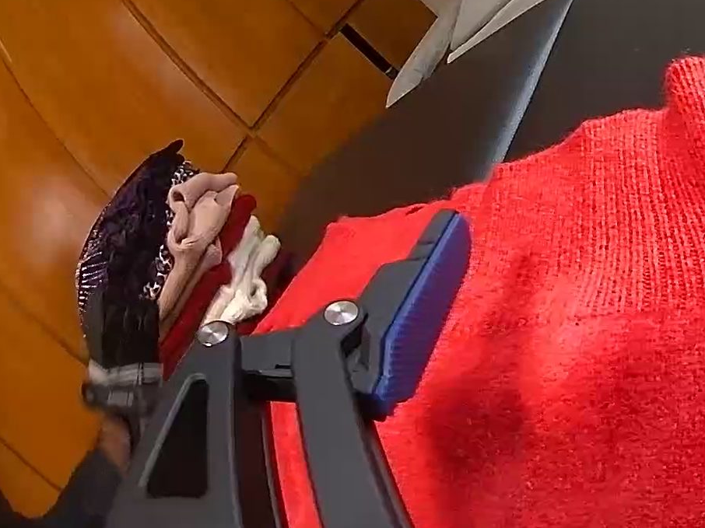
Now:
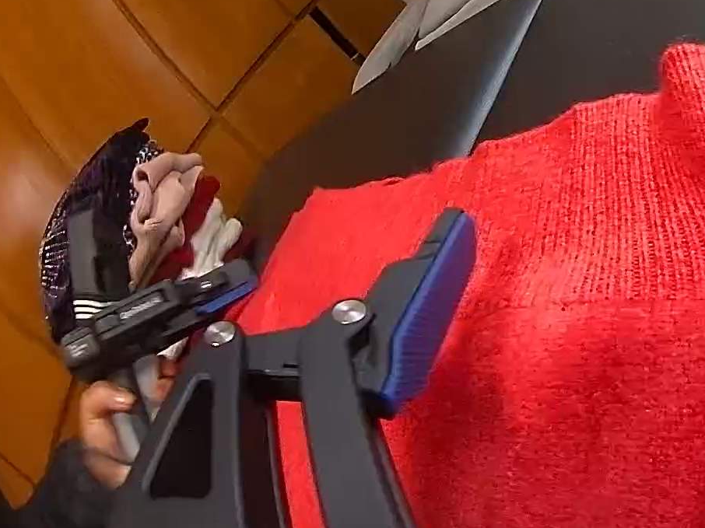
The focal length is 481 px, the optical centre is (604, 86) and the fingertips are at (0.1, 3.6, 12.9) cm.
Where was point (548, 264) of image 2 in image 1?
[563, 280]
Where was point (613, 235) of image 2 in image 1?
[625, 248]
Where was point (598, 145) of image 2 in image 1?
[607, 161]
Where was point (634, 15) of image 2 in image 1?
[661, 20]
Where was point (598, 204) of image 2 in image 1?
[610, 218]
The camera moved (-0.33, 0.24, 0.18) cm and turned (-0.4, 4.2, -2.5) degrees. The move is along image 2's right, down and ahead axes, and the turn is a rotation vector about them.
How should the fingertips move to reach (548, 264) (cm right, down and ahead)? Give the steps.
Match in image 1: (563, 280)
Lens distortion: too large to triangulate
Depth ~ 12.7 cm
Right of the camera ~ -1.6 cm
Down from the camera ~ 4.9 cm
Offset = (right, down, depth) - fingertips = (-1.6, 4.9, 12.7) - (0.1, 3.6, 12.9) = (-1.7, 1.3, -0.2) cm
Would the fingertips close on that exact spot? maybe
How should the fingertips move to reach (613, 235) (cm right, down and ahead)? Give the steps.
Match in image 1: (625, 248)
Lens distortion: too large to triangulate
Depth ~ 12.7 cm
Right of the camera ~ 0.2 cm
Down from the camera ~ 4.1 cm
Offset = (right, down, depth) - fingertips = (0.2, 4.1, 12.7) - (0.1, 3.6, 12.9) = (0.1, 0.5, -0.2) cm
Would the fingertips close on that exact spot? yes
